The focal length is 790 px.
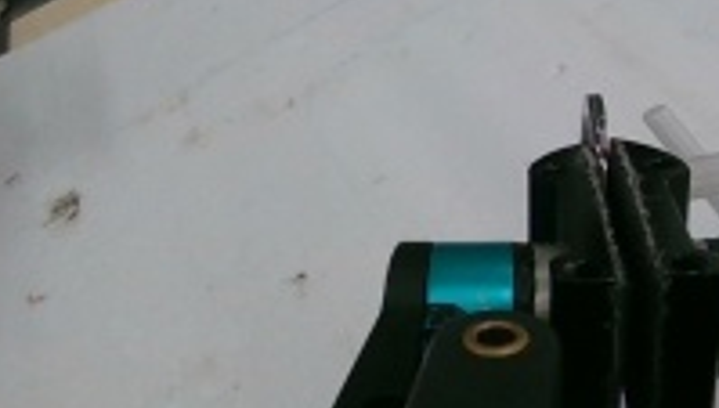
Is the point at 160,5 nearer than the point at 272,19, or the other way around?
the point at 272,19

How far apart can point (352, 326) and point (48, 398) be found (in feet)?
0.45

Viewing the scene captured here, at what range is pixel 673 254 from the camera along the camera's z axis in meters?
0.08

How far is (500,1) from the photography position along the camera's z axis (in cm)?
41.9

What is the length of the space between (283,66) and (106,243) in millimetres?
130

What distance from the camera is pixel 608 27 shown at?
0.38 metres

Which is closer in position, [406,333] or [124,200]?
[406,333]

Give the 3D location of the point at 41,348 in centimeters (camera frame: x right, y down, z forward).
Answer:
(-13.8, 6.4, 38.7)

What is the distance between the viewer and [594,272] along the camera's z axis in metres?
0.08

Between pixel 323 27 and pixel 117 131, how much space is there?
0.13 metres

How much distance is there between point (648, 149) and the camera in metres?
0.11

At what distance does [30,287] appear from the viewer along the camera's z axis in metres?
0.41

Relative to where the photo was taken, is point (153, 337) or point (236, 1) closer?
point (153, 337)

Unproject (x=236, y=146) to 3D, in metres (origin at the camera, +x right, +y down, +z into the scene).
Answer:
(-0.061, -0.030, 0.425)

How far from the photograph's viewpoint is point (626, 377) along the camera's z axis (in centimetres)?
8.6

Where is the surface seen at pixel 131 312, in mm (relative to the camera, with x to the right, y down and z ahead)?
(-98, 48, 379)

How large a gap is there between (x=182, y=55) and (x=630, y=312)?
1.456 feet

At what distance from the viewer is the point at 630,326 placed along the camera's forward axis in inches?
3.28

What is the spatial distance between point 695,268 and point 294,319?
275 millimetres

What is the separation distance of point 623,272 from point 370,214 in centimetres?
27.5

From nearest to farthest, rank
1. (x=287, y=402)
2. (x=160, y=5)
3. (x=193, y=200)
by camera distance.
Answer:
(x=287, y=402) → (x=193, y=200) → (x=160, y=5)

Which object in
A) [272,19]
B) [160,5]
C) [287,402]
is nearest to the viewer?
[287,402]

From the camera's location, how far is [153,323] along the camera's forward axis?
369 millimetres
